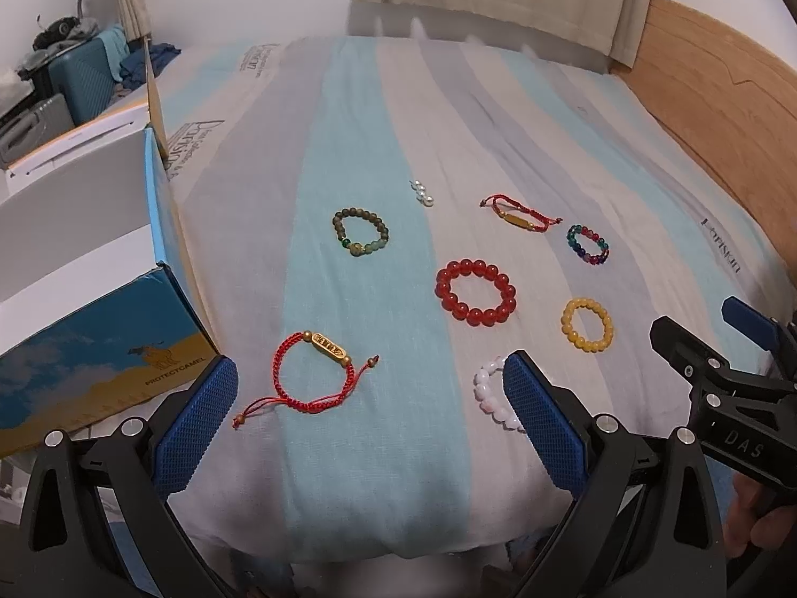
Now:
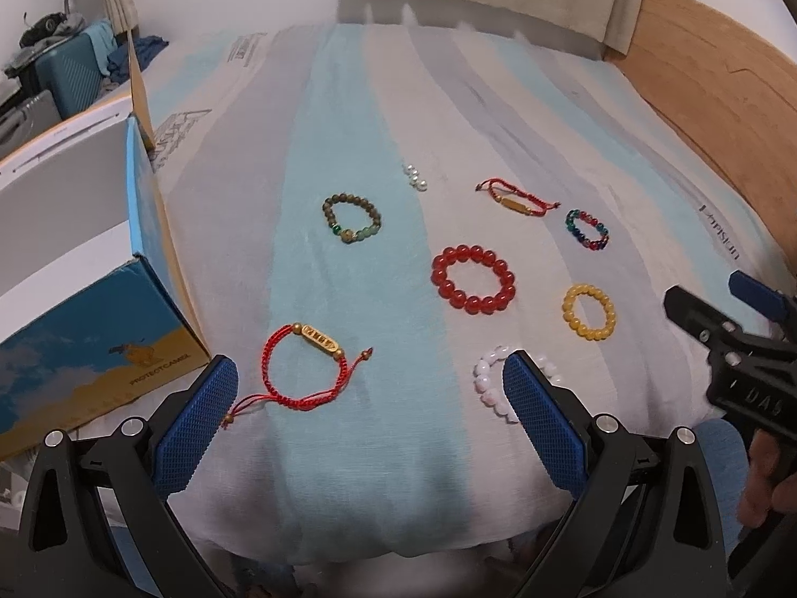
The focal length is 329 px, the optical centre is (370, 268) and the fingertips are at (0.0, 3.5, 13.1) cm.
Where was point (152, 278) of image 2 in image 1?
[174, 285]
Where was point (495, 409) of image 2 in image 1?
[494, 416]
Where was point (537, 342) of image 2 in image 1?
[536, 353]
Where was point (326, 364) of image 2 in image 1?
[334, 370]
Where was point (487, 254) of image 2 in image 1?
[489, 269]
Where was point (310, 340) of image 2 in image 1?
[320, 348]
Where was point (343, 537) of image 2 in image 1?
[348, 536]
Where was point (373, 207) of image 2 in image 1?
[381, 221]
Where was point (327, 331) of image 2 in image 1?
[336, 339]
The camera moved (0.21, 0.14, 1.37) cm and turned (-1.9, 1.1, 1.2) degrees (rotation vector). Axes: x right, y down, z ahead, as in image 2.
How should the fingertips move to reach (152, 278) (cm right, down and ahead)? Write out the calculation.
Match in image 1: (174, 285)
Lens distortion: too large to triangulate
Depth: about 14.4 cm
Right of the camera: about -11.3 cm
Down from the camera: about 0.5 cm
From the fingertips = (right, down, depth) - fingertips = (-11.3, 0.5, 14.4) - (0.0, 3.5, 13.1) = (-11.3, -3.0, 1.3) cm
Would closing now pinch that exact spot? no
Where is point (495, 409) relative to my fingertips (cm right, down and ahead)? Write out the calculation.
Match in image 1: (494, 416)
Lens distortion: too large to triangulate
Depth: about 21.0 cm
Right of the camera: about 9.1 cm
Down from the camera: about 10.2 cm
From the fingertips = (right, down, depth) - fingertips = (9.1, 10.2, 21.0) - (0.0, 3.5, 13.1) = (9.1, 6.7, 7.9) cm
Would closing now pinch that exact spot? no
